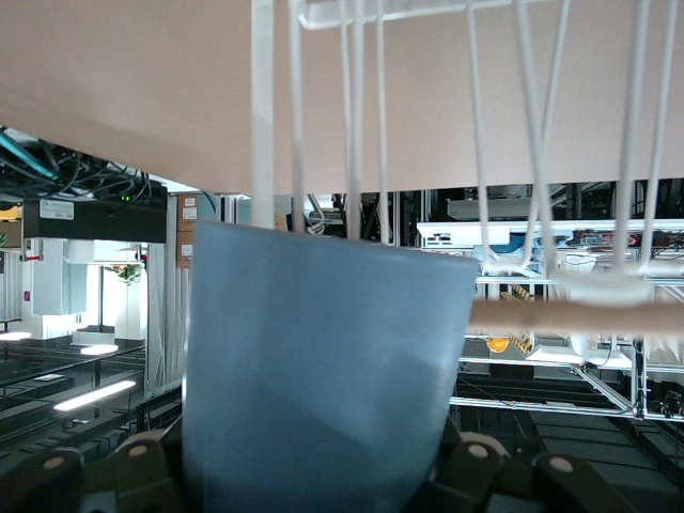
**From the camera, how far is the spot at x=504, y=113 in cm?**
41.9 cm

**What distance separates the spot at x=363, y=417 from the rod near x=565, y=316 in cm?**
8.7 cm

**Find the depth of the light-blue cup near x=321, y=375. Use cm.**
9.4 cm

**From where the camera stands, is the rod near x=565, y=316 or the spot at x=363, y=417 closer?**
the spot at x=363, y=417

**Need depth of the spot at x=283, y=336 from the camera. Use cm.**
9.3 cm

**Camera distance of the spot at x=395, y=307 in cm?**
9.4 cm

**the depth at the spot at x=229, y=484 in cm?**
10.0 cm

